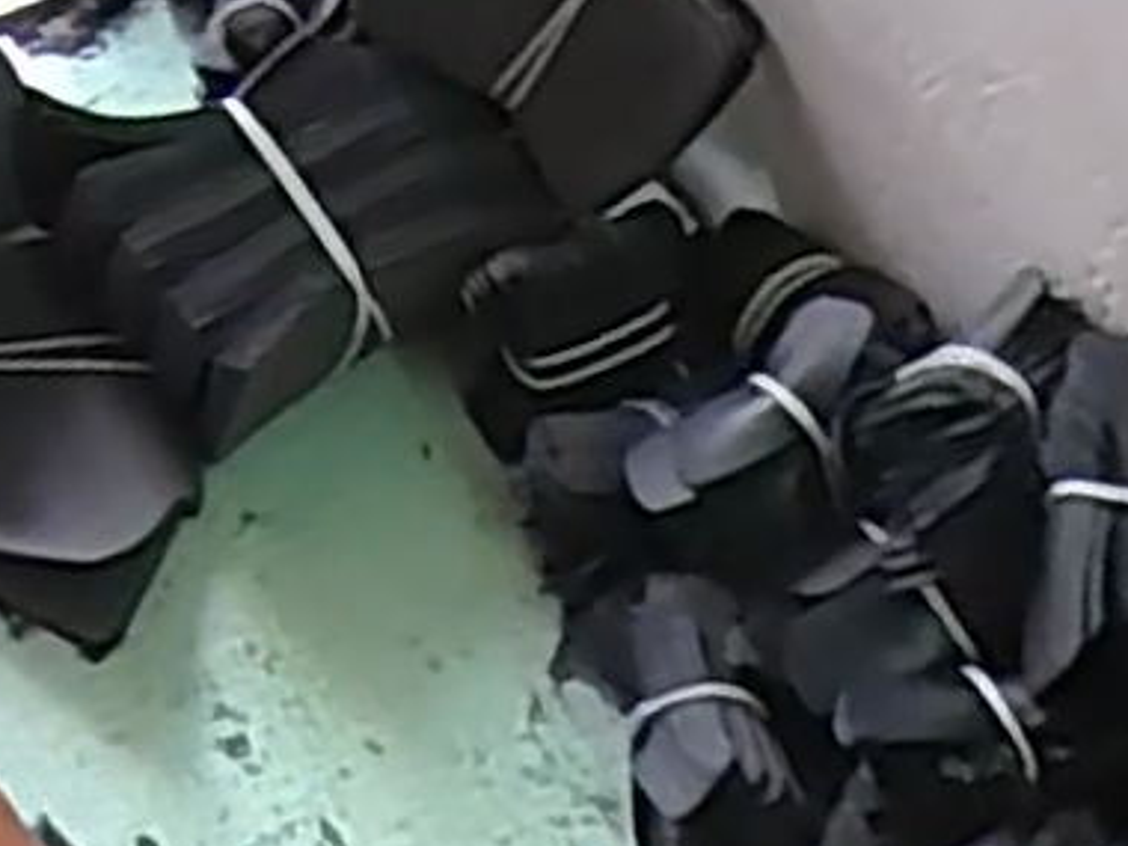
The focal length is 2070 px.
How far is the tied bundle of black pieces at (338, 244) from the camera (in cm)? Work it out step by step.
Edge pixels: (119, 338), (496, 108)
Actual span ≈ 14.1 cm
Span in pixels = sqrt((496 - 119)^2 + (338 - 108)^2) = 442 px
Depth = focal length * actual span / span in pixels = 2070 * 14.1 / 442 = 66.0 cm
